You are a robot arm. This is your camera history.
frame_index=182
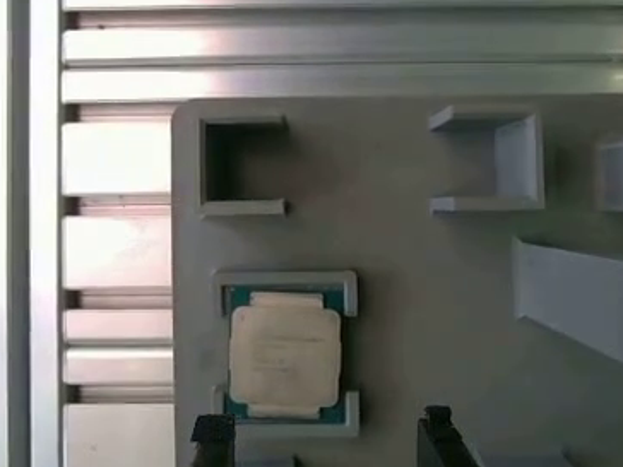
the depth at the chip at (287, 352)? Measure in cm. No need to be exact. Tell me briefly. Relative to the camera, the chip at (287, 352) sits at a depth of 27cm.
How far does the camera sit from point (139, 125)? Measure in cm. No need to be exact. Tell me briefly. Relative to the camera, point (139, 125) sits at a depth of 29cm.
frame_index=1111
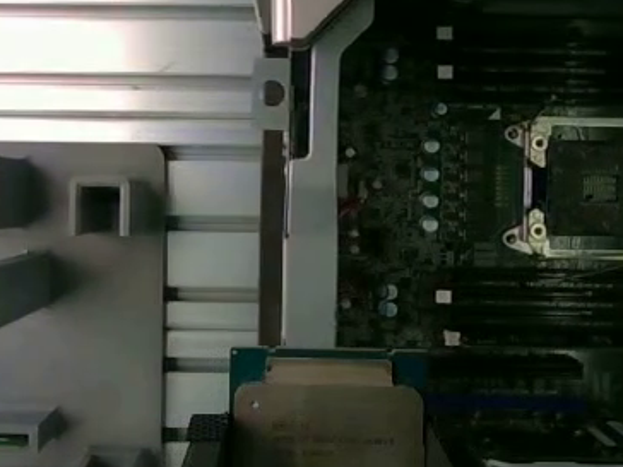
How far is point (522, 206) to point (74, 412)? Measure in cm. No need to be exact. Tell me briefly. The straight-line distance between point (522, 206) and point (74, 412) is 27cm.
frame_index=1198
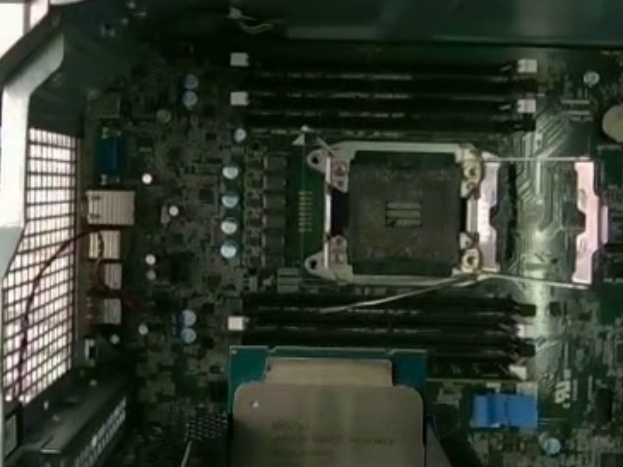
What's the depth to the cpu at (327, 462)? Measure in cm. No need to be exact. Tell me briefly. The camera is separated from the cpu at (327, 462) by 16cm.
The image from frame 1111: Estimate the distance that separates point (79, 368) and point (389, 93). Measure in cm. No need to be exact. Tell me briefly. Point (389, 93) lies at a distance from point (79, 368) of about 23cm.
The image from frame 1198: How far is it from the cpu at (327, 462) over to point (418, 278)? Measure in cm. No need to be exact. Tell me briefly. The straight-line distance between the cpu at (327, 462) and point (418, 278) is 22cm.
